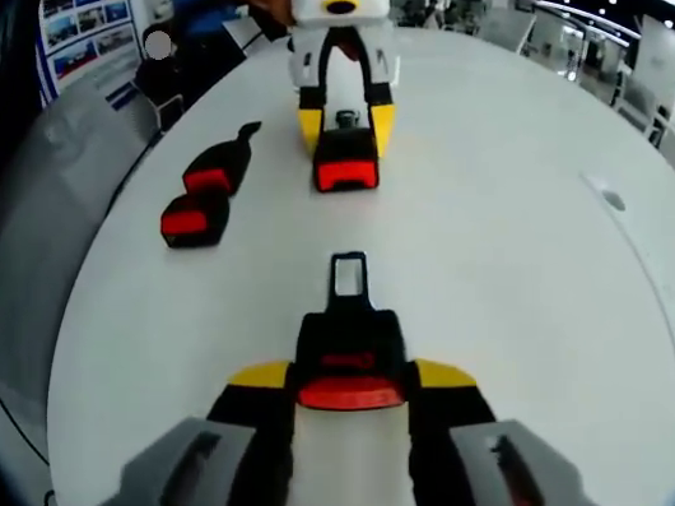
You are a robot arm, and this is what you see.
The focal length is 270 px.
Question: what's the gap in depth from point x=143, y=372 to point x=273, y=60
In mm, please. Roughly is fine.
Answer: approx. 495 millimetres

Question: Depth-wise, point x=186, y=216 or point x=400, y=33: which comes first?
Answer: point x=186, y=216

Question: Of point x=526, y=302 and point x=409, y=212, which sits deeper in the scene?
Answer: point x=409, y=212

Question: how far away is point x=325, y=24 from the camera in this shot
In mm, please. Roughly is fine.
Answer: approx. 165 millimetres

